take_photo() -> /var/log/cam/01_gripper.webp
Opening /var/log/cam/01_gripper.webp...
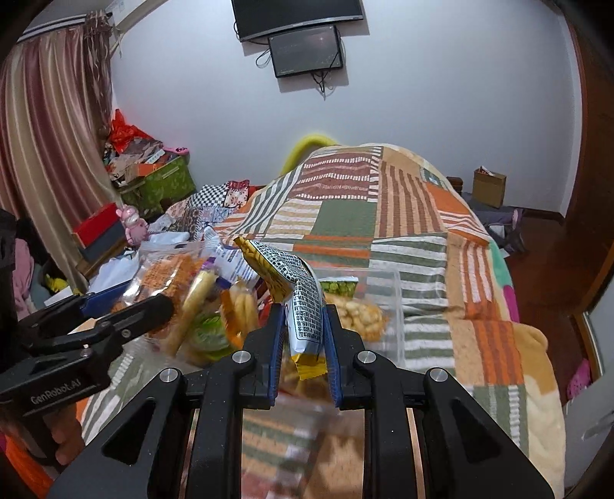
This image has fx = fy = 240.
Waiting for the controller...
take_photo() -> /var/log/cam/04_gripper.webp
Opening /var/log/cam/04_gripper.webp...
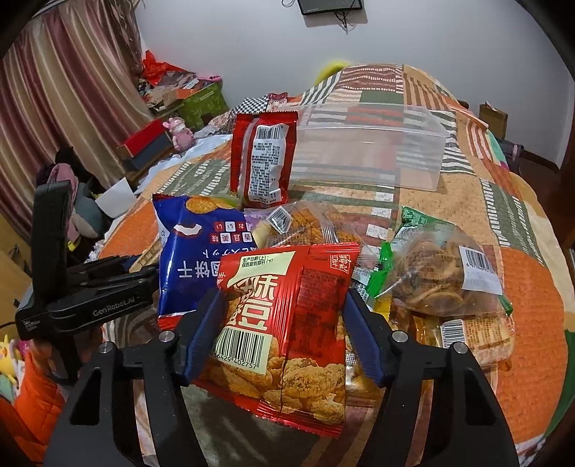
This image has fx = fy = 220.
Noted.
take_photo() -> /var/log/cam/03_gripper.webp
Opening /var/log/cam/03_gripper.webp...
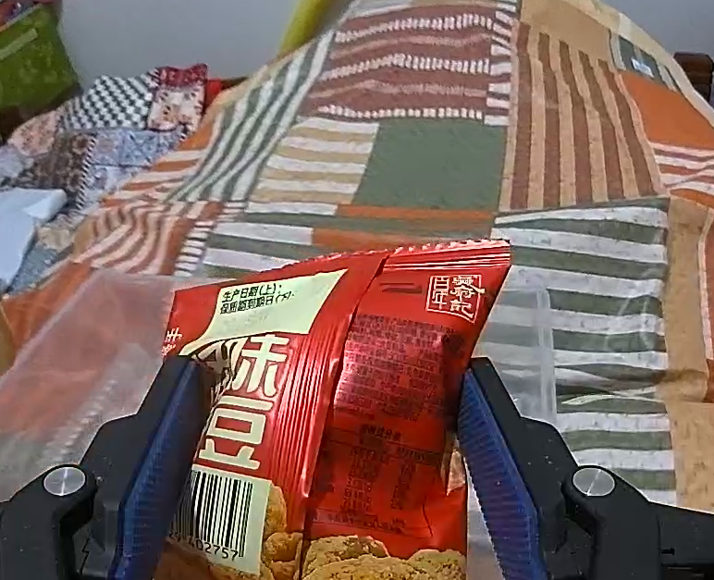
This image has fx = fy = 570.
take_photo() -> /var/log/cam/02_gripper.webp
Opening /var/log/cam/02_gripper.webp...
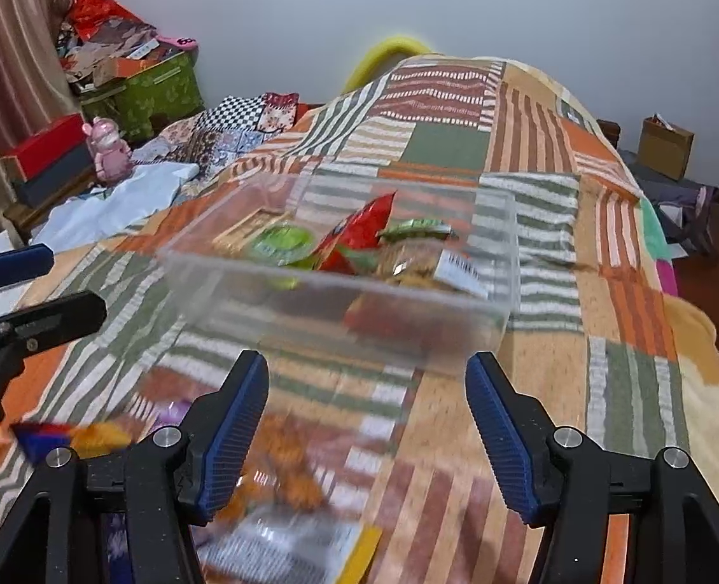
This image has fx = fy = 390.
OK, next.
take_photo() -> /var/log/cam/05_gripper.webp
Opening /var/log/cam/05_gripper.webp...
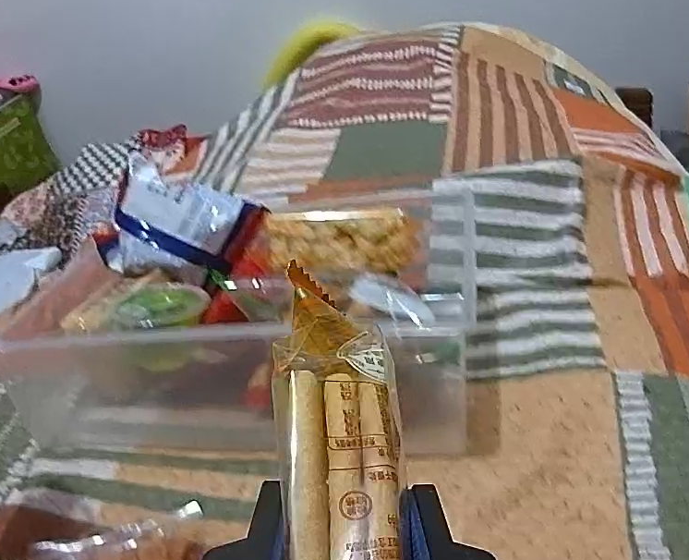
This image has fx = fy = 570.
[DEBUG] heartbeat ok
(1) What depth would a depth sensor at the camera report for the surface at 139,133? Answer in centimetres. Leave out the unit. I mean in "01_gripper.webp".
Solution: 149.3
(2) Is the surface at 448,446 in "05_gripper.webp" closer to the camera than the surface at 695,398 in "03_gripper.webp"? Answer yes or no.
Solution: Yes
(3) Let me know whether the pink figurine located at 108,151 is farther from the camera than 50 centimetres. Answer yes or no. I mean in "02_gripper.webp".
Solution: Yes
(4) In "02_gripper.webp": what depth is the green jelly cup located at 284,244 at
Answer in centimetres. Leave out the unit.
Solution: 29.8
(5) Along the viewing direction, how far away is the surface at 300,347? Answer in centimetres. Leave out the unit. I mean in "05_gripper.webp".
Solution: 12.4
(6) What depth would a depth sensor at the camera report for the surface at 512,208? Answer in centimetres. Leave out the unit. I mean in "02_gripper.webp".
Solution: 29.8
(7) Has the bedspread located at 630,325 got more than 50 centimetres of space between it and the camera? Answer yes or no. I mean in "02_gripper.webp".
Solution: No
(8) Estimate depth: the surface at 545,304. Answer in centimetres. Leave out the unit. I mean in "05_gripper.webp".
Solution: 33.2
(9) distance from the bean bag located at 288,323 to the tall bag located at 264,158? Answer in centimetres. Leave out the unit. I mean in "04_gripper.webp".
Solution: 17.6
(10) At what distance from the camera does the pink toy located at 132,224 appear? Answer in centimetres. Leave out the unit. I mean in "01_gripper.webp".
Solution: 88.8
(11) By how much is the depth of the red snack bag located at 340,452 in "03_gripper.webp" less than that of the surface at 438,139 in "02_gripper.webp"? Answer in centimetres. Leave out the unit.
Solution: 40.9
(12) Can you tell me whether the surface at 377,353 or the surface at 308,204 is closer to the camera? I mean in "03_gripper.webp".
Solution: surface at 377,353
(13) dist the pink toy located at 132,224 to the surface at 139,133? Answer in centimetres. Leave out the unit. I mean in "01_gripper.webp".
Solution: 124.4
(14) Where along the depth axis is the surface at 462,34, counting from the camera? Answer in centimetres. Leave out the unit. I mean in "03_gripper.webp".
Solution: 52.7
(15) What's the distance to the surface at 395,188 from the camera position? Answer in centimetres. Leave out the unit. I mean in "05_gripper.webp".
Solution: 48.3
